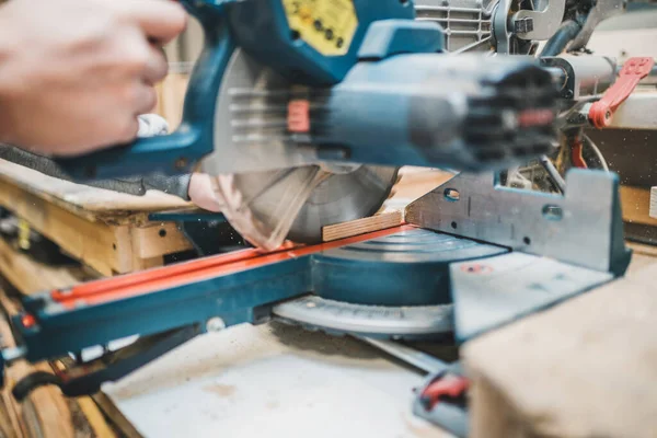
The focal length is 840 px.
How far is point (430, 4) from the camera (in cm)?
96.8
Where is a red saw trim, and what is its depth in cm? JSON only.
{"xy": [195, 272], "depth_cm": 80.1}
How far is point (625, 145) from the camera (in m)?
1.182
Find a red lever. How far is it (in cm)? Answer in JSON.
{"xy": [620, 90], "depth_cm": 108.3}
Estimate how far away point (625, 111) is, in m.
1.079
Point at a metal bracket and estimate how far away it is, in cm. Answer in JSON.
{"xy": [533, 218], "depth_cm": 80.6}
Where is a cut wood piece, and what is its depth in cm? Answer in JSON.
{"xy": [361, 226], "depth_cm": 91.8}
